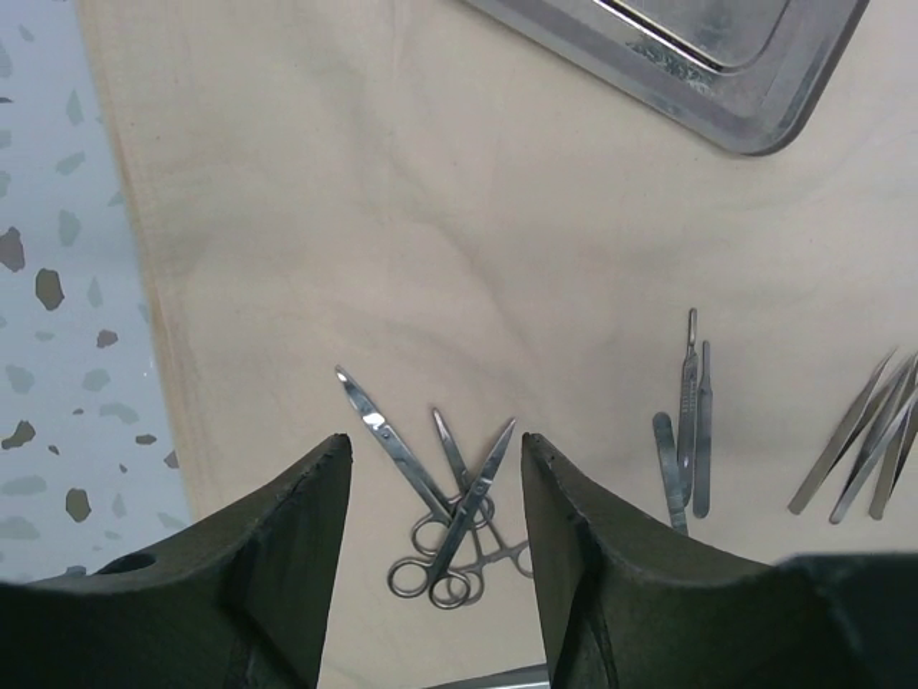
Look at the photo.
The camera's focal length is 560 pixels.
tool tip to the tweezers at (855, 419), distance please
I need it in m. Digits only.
0.363
